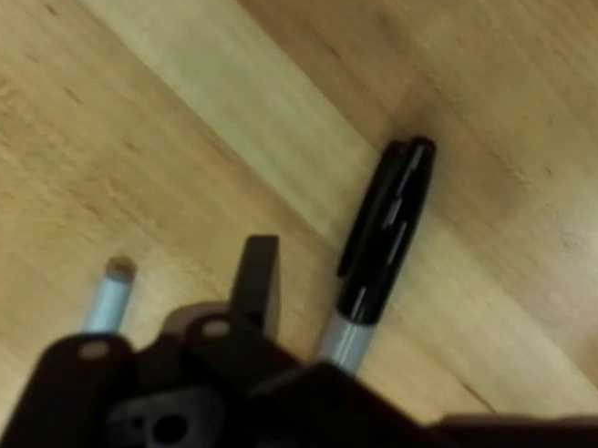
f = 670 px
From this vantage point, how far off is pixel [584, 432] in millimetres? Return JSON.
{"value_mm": 92}

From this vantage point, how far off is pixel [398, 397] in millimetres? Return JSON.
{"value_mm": 197}

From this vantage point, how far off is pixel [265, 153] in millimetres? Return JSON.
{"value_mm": 172}

